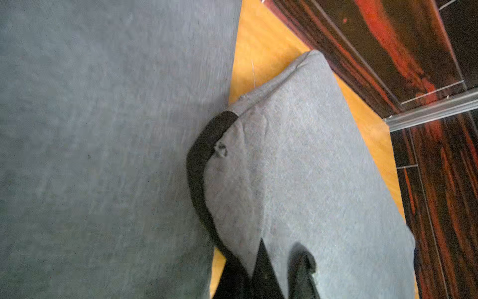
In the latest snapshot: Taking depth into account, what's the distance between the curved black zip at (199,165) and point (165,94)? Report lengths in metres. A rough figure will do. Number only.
0.05
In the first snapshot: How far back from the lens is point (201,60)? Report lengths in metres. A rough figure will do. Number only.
0.14
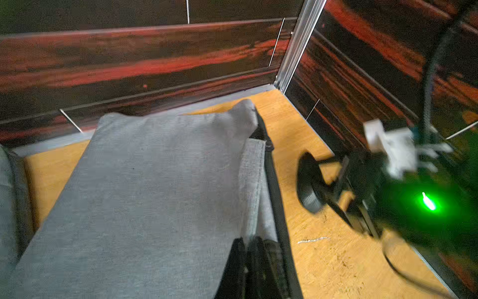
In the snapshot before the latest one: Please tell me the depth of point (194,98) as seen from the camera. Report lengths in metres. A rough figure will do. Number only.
0.13
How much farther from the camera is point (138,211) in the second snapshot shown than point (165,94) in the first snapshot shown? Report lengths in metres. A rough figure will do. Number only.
0.10
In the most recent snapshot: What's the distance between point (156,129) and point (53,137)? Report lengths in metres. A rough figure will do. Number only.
0.19
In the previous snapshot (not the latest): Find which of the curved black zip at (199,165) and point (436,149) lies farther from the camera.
point (436,149)
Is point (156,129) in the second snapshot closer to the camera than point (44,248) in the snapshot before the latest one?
No
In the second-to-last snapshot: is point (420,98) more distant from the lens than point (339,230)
Yes
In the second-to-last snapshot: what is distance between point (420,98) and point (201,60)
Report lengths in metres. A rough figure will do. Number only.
0.57
